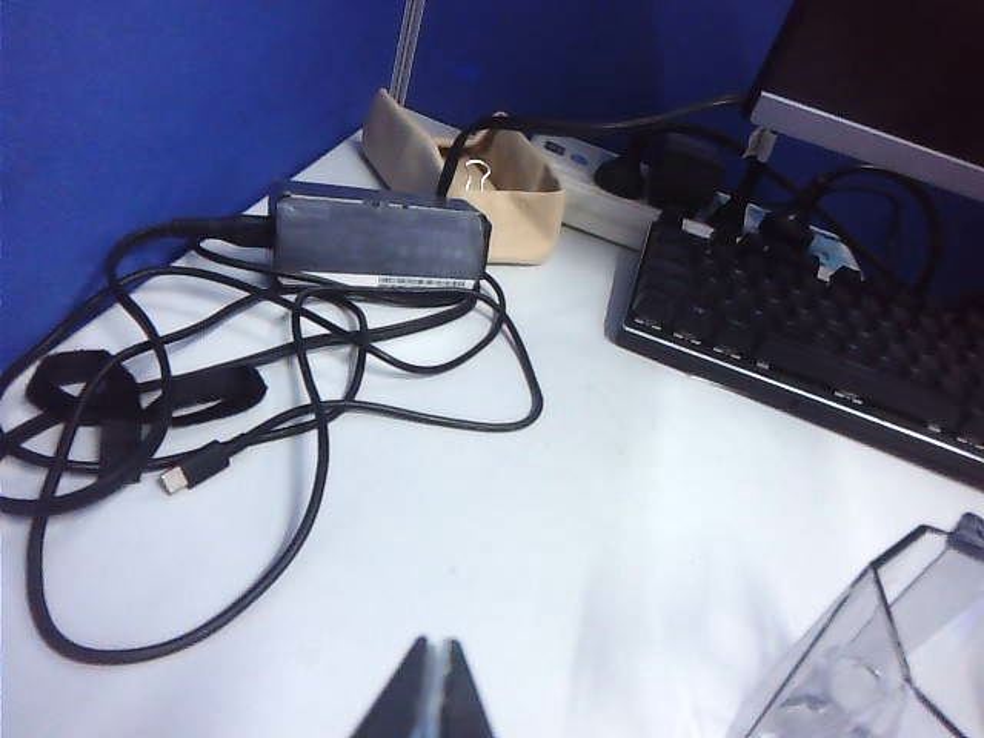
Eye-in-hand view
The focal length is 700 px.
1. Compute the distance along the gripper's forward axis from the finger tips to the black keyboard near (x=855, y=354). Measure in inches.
Approximately 11.8 inches
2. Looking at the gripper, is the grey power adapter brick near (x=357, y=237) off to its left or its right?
Left
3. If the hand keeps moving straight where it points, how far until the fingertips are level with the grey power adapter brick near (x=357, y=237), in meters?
Approximately 0.278 meters
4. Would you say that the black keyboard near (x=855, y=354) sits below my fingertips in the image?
No
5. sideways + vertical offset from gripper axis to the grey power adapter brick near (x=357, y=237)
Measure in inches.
2.7 inches left; 1.3 inches down
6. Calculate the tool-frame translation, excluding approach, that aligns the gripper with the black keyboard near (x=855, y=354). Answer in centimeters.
21.1 centimeters right; 11.0 centimeters down
